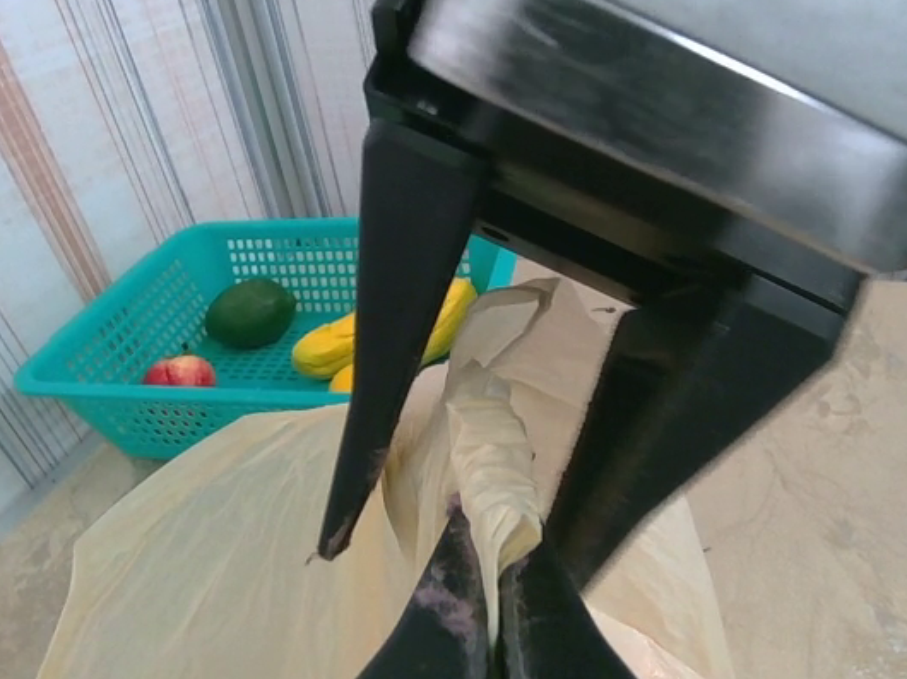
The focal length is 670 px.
Please work out how wide the dark green fruit at x=252, y=315 is.
A) 2 in B) 3 in C) 6 in
B
Any idea how far the teal basket at x=144, y=320 is from the yellow fruit at x=324, y=351?
A) 7 in B) 12 in
A
Can you tell how far the yellow fruit at x=324, y=351 is from the camera?
A) 44 in B) 6 in C) 23 in D) 12 in
C
